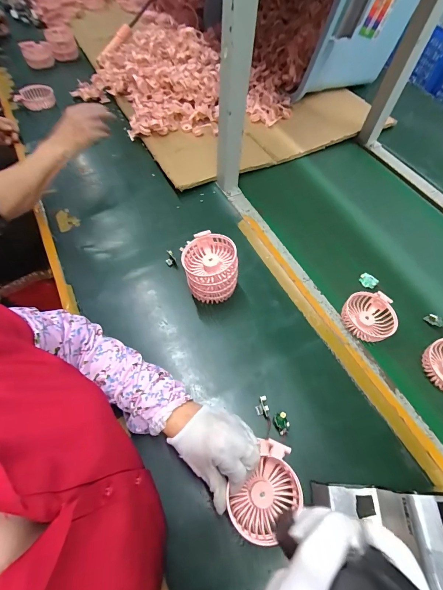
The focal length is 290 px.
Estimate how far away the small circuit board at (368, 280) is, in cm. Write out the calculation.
Opposite edges: (360, 275), (375, 287)
Actual span ≈ 3.9 cm
Apparent span = √((375 - 360)² + (287 - 275)²) = 19 px
Depth = focal length × actual span / apparent span = 290 × 3.9 / 19 = 59.5 cm
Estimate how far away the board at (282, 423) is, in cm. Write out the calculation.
Opposite edges: (277, 412), (285, 435)
Actual span ≈ 3.5 cm
Apparent span = √((285 - 277)² + (435 - 412)²) = 24 px
Depth = focal length × actual span / apparent span = 290 × 3.5 / 24 = 42.3 cm
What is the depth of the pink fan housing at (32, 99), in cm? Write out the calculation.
Opposite edges: (13, 98), (55, 98)
Actual span ≈ 11.2 cm
Apparent span = 55 - 13 = 42 px
Depth = focal length × actual span / apparent span = 290 × 11.2 / 42 = 77.3 cm
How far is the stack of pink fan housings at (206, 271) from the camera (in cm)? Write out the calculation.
Opposite edges: (209, 230), (209, 303)
Actual span ≈ 13.2 cm
Apparent span = 303 - 230 = 73 px
Depth = focal length × actual span / apparent span = 290 × 13.2 / 73 = 52.4 cm
